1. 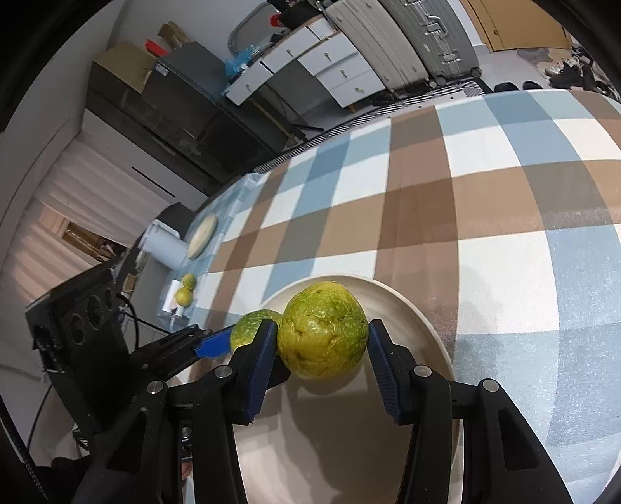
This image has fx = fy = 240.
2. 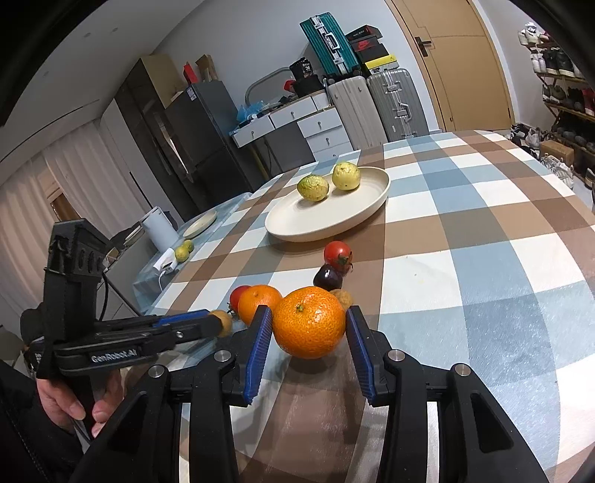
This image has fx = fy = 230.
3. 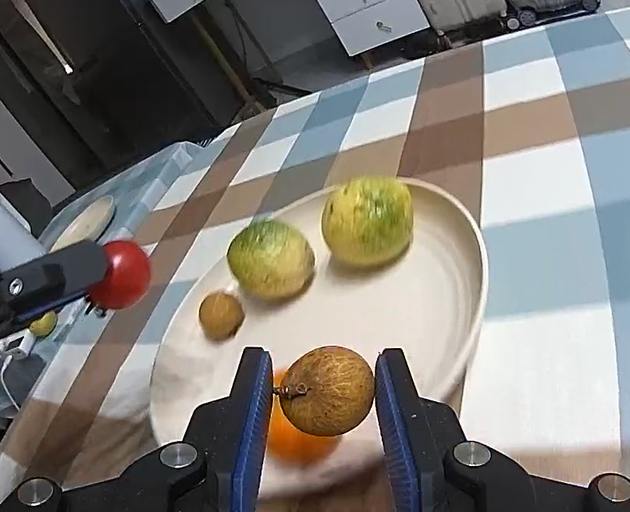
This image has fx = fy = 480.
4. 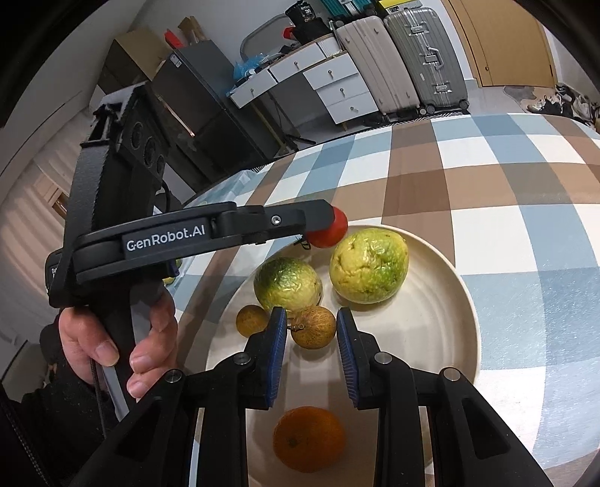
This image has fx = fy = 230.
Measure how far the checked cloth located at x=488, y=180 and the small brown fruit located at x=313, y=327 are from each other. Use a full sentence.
The segment joining the checked cloth located at x=488, y=180 and the small brown fruit located at x=313, y=327 has a length of 20.3 cm.
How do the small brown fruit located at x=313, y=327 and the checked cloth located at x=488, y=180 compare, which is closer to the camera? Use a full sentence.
Comparing the small brown fruit located at x=313, y=327 with the checked cloth located at x=488, y=180, the nearer to the camera is the small brown fruit.
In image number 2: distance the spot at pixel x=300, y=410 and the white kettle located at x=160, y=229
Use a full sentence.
From the spot at pixel x=300, y=410 to the white kettle located at x=160, y=229 it is 118.8 cm.
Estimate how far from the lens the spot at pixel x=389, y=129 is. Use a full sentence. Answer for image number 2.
The distance from the camera to the spot at pixel x=389, y=129 is 149.9 cm.
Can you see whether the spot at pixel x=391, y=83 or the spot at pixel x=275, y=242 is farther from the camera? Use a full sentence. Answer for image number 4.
Of the spot at pixel x=391, y=83 and the spot at pixel x=275, y=242, the one sitting further away is the spot at pixel x=391, y=83.
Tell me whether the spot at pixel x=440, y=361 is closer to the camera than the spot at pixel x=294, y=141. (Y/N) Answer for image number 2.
Y
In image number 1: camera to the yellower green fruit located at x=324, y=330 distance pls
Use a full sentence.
Relative to the camera, the yellower green fruit located at x=324, y=330 sits at a depth of 10.5 cm.
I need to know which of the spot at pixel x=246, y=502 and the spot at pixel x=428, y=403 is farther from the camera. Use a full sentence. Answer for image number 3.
Comparing the spot at pixel x=428, y=403 and the spot at pixel x=246, y=502, the more distant object is the spot at pixel x=428, y=403.
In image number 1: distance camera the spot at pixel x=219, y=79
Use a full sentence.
The picture puts the spot at pixel x=219, y=79 at a depth of 135.5 cm.
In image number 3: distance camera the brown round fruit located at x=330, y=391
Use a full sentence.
The brown round fruit located at x=330, y=391 has a depth from the camera of 12.0 cm.
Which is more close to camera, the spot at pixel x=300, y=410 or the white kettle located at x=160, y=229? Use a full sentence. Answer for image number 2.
Between the spot at pixel x=300, y=410 and the white kettle located at x=160, y=229, the one closer to the camera is the spot at pixel x=300, y=410.
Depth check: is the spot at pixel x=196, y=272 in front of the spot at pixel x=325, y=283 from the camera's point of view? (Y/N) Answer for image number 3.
N
